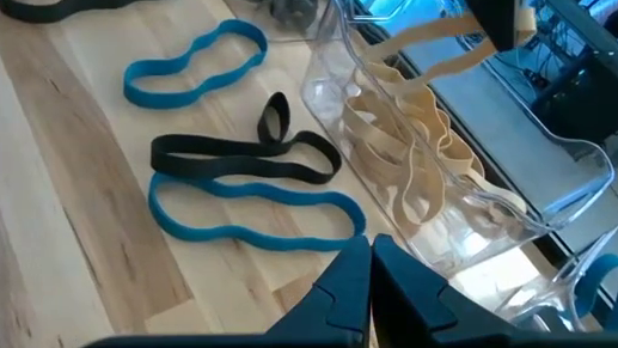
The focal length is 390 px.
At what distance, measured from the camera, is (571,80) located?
2.351 m

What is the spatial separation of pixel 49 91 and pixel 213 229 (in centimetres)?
15.1

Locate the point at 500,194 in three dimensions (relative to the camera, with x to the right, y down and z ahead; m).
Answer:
(0.186, 0.020, 0.363)

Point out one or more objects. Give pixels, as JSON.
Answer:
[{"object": "black band", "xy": [246, 156]}]

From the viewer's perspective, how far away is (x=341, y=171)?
13.27 inches

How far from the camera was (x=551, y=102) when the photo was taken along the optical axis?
8.100 ft

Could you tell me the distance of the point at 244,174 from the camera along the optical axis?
295mm

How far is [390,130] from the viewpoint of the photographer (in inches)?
14.25

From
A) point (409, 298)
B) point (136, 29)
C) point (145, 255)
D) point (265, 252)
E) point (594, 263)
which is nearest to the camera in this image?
point (409, 298)

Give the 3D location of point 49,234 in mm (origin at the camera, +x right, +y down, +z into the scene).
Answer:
(-145, 34, 225)

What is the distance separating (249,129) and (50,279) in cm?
17.1

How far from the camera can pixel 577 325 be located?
0.296 metres

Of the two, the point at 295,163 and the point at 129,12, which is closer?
the point at 295,163

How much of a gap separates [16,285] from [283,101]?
0.720 feet

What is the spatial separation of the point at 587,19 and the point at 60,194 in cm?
295.3

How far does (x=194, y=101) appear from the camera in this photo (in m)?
0.323

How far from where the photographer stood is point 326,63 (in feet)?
1.364
